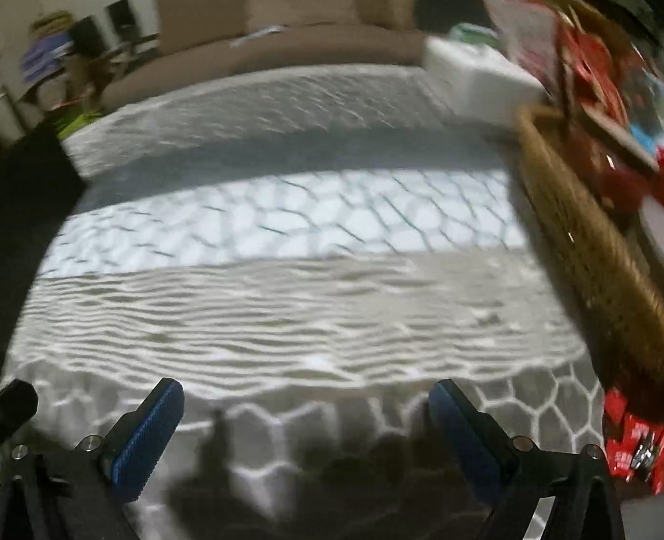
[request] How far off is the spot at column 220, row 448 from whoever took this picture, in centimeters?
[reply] roughly 11.8cm
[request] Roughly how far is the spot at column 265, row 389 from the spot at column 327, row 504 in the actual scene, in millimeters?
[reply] roughly 66mm
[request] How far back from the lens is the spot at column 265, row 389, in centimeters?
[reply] roughly 13.8cm
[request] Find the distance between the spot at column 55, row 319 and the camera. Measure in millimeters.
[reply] roughly 162mm
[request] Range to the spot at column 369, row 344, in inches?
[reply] roughly 6.0in
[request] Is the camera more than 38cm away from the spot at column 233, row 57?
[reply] yep
